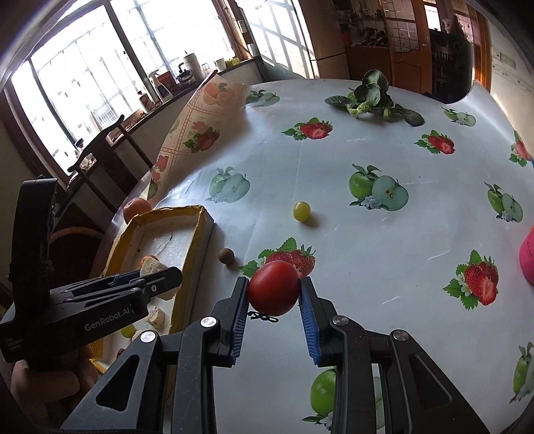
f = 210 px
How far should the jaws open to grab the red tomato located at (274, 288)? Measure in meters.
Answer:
0.027 m.
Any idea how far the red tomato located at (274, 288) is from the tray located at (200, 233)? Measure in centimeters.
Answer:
21.1 cm.
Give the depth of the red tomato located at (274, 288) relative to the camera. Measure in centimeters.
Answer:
10.2 cm.
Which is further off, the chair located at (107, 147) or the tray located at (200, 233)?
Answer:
The chair.
